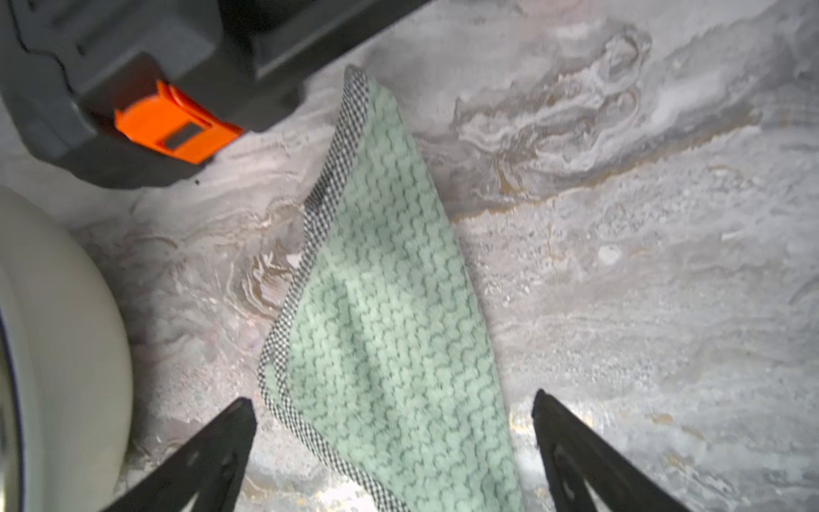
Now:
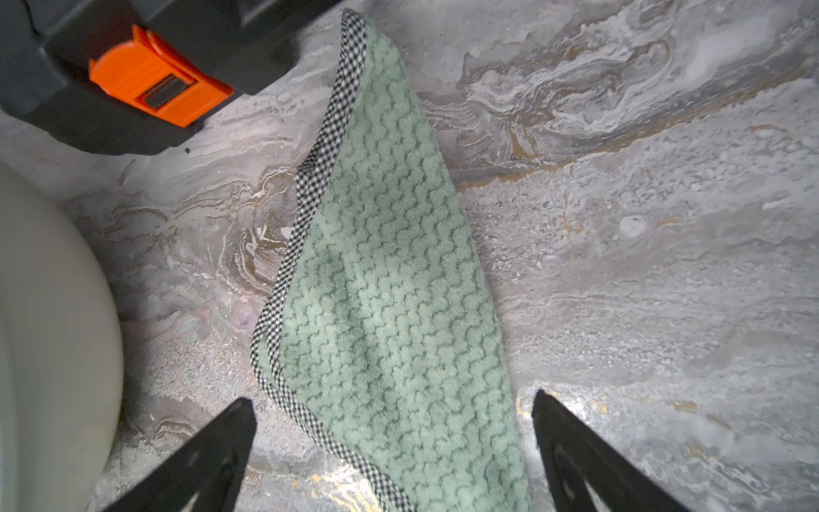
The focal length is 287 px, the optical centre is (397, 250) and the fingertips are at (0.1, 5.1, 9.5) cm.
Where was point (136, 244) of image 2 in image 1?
[146, 271]
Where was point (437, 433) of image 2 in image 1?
[437, 449]
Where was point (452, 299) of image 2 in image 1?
[448, 323]
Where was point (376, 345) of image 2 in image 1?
[378, 366]
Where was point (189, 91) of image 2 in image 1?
[204, 134]
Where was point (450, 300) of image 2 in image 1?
[446, 324]
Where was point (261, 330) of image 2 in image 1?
[268, 352]
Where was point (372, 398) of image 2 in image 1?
[375, 417]
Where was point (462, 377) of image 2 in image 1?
[458, 395]
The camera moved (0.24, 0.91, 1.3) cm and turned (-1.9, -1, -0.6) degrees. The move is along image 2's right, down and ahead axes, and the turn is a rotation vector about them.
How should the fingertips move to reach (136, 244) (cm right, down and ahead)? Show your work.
In image 1: (146, 271)
Lens distortion: small
Corrected for the turn = (146, 271) rotated by (1.9, 1, 0.6) degrees = (155, 259)
Shift in x = 155 - 136 = 19 px
Pixels from centre = 155 - 397 = -242 px
Depth = (focal length × move right - pixels from centre × move ahead) / shift = (287 × 0.24 - (-242) × 1.3) / 19 = (68.88 - (-314.6)) / 19 = 383.48 / 19 = 20.2 cm
Right of the camera = (x - centre x) × depth / focal length = (136 - 397) × 20.2 / 287 = -18.4 cm
Down from the camera = (y - centre y) × depth / focal length = (244 - 250) × 20.2 / 287 = -0.4 cm
From the fingertips = (right, down, depth) - fingertips = (-18.4, -0.4, 20.2) - (0.1, 5.1, 9.5) = (-18.5, -5.5, 10.7) cm
Between the fingers? no
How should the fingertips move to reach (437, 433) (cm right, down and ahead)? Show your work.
In image 1: (437, 449)
Lens distortion: small
Corrected for the turn = (437, 449) rotated by (1.9, 1, 0.6) degrees = (439, 436)
Shift in y = 436 - 433 = 3 px, too small to triangulate
Depth ≈ 15.2 cm
Right of the camera ≈ 2.2 cm
Down from the camera ≈ 9.1 cm
From the fingertips = (right, down, depth) - fingertips = (2.2, 9.1, 15.2) - (0.1, 5.1, 9.5) = (2.1, 4.0, 5.7) cm
Between the fingers? no
